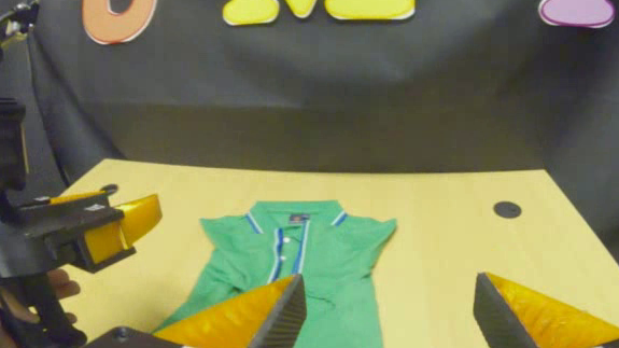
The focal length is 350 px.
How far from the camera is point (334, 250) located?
49.4 cm

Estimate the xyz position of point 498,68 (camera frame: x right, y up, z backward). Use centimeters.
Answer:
(31.2, 19.7, -48.5)

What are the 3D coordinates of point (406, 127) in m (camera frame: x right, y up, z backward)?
(0.175, 0.095, -0.603)

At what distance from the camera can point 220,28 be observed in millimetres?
573

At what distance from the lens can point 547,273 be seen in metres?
0.39

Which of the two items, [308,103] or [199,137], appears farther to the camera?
[199,137]

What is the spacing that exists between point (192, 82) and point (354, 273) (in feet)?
1.63

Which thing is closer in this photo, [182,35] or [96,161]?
[182,35]

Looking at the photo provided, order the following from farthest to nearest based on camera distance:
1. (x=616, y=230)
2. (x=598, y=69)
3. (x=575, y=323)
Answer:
(x=616, y=230)
(x=598, y=69)
(x=575, y=323)

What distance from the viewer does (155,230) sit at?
0.57 m

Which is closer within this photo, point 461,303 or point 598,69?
point 461,303

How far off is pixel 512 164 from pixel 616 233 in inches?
13.14

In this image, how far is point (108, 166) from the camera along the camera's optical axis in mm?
798

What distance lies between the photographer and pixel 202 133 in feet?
2.31

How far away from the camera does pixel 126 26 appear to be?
2.008ft

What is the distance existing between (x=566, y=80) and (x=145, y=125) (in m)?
0.88

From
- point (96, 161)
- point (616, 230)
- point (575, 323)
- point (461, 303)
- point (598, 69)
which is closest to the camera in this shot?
point (575, 323)

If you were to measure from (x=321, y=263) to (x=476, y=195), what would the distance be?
12.81 inches

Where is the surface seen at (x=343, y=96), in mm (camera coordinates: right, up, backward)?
(58, 152, -582)

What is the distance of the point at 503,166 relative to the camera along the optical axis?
2.067 ft

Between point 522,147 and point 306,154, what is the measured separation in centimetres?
43.8

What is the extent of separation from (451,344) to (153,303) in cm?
39.0

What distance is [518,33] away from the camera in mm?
438
